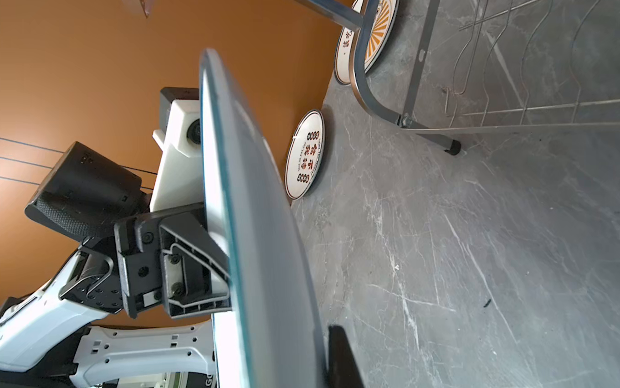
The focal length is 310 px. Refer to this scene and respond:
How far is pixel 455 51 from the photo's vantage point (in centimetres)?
36.6

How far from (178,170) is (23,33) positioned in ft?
2.046

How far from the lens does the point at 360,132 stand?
53.4cm

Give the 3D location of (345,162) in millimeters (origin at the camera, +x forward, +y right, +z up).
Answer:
(559, 64, 57)

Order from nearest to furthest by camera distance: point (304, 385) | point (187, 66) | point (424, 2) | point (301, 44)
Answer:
1. point (304, 385)
2. point (424, 2)
3. point (187, 66)
4. point (301, 44)

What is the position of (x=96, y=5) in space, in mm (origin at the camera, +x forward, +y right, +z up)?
(578, -420, 348)

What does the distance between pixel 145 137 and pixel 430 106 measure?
59.6 centimetres

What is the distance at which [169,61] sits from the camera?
647mm

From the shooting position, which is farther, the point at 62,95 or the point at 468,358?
the point at 62,95

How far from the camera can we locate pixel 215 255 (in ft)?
0.622

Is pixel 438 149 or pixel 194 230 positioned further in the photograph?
pixel 438 149

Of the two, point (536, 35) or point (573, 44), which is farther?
point (536, 35)

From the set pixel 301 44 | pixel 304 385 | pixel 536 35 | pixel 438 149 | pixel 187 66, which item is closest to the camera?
pixel 304 385

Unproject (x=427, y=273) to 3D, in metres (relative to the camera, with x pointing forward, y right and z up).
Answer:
(0.348, 0.131, -0.081)

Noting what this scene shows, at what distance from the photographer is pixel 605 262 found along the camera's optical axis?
0.699ft

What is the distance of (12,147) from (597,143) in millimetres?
904

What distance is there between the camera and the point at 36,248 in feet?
2.258

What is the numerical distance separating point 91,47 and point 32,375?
1.751ft

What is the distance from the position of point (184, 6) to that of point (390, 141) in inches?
20.35

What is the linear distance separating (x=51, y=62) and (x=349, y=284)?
68.6 cm

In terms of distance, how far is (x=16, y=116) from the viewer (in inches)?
23.51

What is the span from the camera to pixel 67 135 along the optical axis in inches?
24.92

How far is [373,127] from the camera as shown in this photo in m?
0.501
